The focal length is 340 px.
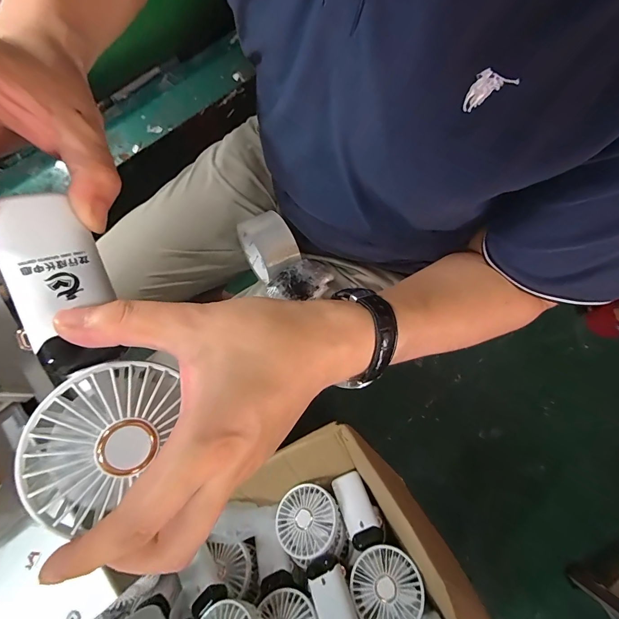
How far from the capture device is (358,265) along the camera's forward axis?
45.9 centimetres

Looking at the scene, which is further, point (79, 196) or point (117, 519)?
point (79, 196)

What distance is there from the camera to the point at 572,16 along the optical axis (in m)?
0.13

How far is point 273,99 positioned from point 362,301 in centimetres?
21.4

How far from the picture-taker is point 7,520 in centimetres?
23.5

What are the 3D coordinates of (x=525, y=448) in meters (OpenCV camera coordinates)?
(0.776, 0.503, 1.213)

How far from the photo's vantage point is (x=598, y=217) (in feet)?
0.62

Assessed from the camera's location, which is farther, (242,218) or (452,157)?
(242,218)

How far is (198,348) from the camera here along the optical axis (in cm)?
17.5

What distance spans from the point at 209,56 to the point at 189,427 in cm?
66.6

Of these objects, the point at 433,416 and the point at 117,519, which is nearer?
the point at 117,519

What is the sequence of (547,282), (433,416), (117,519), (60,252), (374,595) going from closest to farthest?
(117,519) → (60,252) → (547,282) → (374,595) → (433,416)

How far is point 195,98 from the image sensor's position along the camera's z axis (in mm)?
592

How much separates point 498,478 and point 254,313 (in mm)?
1308

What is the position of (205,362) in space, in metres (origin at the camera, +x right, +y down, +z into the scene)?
(-0.052, 0.027, 0.173)

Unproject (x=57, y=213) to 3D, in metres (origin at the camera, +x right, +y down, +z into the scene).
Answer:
(-0.134, -0.051, 0.187)

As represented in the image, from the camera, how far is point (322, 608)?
409 mm

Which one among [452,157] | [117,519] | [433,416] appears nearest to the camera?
[117,519]

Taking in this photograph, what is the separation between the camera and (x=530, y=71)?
0.15 m

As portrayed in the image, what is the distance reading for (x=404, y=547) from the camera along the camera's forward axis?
17.16 inches

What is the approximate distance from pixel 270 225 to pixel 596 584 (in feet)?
3.65

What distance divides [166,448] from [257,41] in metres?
0.30

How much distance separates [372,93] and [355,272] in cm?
25.2
